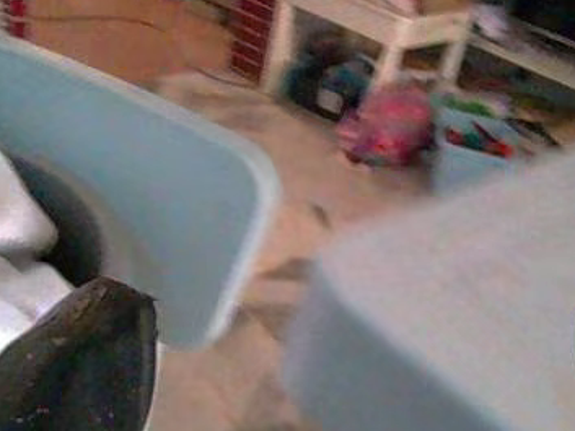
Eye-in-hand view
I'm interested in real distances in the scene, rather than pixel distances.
Measured point to point, the point at (54, 340) and the point at (222, 243) are 36 cm apart.
A string stretched from the point at (380, 316) to the point at (421, 340) would measure 1 cm.
The camera is separated from the point at (421, 340) by 15 cm.
From where the picture was taken, the point at (145, 358) is about 10 cm away.
